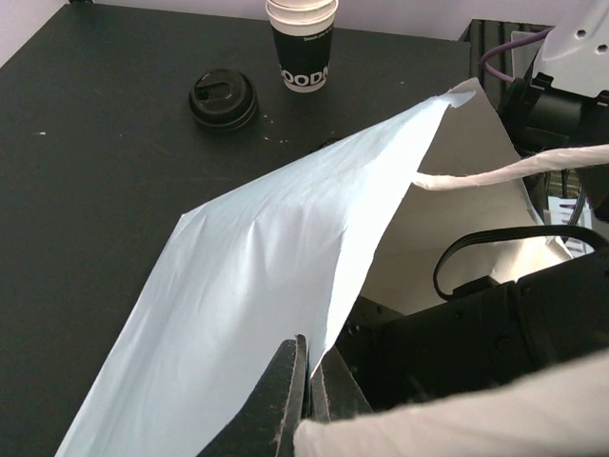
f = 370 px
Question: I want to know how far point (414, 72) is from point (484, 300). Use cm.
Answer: Straight line: 49.4 centimetres.

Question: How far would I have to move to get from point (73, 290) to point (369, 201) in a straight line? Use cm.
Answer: Best guess: 38.5 centimetres.

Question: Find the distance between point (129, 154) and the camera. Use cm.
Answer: Point (129, 154) sits about 47.8 centimetres away.

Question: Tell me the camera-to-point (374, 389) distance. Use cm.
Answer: The depth is 14.4 centimetres.

